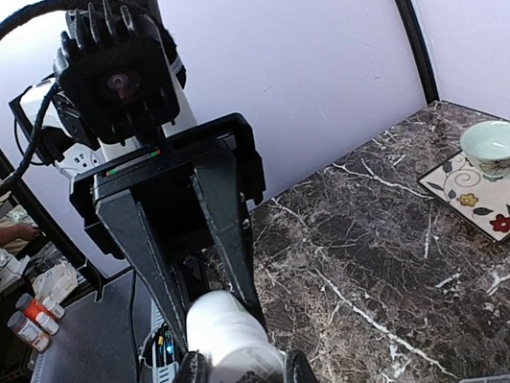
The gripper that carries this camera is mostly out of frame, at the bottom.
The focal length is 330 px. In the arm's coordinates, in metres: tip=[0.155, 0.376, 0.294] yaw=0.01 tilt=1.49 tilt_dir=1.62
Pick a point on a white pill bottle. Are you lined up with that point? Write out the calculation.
White pill bottle: pixel (244, 363)
Going straight down, the gripper lands at: (244, 365)
Offset right in the image ≈ 0.003 m
Offset up in the image ≈ -0.004 m
Image right, in the arm's axes = (cos(yaw), sin(yaw)) = (cos(0.01), sin(0.01)) = (1.000, 0.010)
Image up, in the arm's axes = (-sin(yaw), cos(yaw)) = (-0.010, 1.000)
Move = offset right · image right + offset up · image up = 0.003 · (1.000, 0.010) + (-0.004) · (-0.010, 1.000) = (0.003, -0.004) m
New position = tip + move = (0.155, 0.376) + (0.003, -0.004) = (0.158, 0.372) m
Distance to move = √(0.003² + (-0.004)²) = 0.005 m
Lined up (within 0.02 m)? 0.005 < 0.02, so yes
